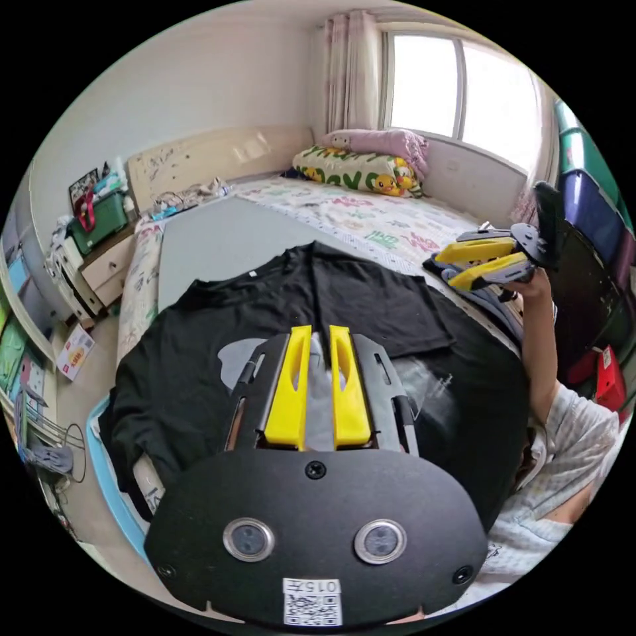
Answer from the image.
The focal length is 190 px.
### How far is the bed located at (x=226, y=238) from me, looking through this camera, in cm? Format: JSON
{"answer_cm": 78.8}

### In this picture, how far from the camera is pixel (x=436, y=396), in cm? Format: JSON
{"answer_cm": 32.2}

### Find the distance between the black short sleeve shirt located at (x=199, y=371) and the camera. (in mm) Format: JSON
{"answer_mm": 351}

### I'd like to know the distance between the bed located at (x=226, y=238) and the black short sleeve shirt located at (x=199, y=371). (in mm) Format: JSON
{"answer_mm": 706}

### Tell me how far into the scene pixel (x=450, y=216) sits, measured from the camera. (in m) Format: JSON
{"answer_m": 1.366}

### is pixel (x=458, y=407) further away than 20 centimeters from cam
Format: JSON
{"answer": true}

